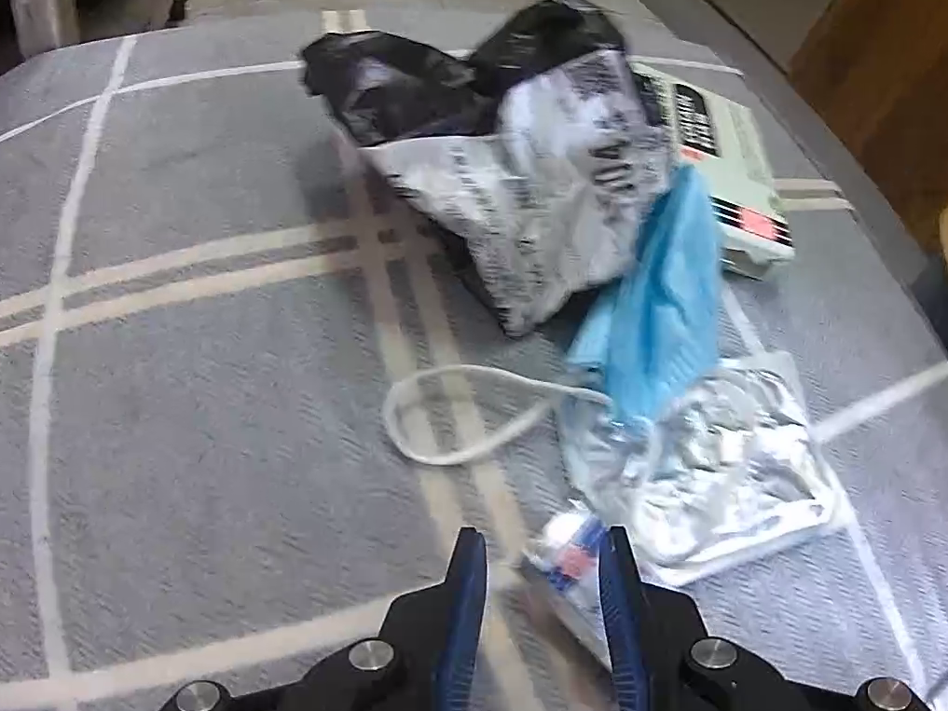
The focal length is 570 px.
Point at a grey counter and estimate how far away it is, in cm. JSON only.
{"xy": [179, 379], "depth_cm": 14.0}
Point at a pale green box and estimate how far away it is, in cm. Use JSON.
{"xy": [724, 174], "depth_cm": 22.6}
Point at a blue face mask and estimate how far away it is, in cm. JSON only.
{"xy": [659, 309], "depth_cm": 15.1}
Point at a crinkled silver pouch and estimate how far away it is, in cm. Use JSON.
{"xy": [724, 477], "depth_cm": 16.3}
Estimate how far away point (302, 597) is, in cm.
12.5
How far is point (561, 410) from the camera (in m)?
0.169
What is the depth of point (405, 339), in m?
0.169
